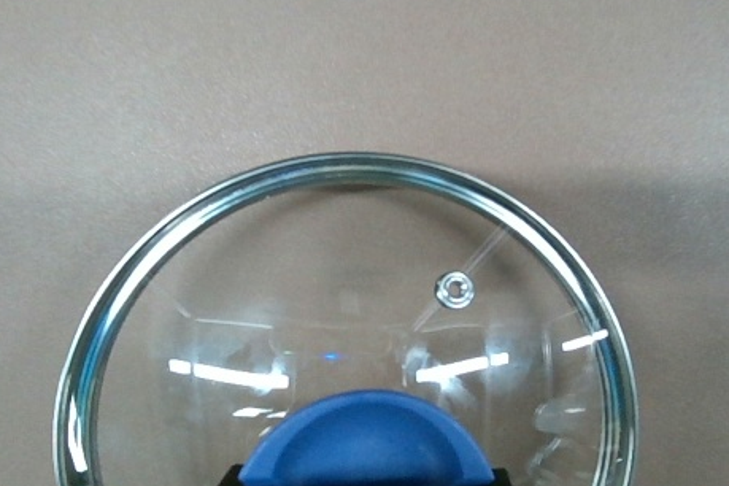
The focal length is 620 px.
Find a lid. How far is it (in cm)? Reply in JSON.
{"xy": [318, 277], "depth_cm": 20.5}
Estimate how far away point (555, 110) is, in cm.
20.6
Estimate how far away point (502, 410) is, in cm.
21.0
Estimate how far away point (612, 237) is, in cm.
21.3
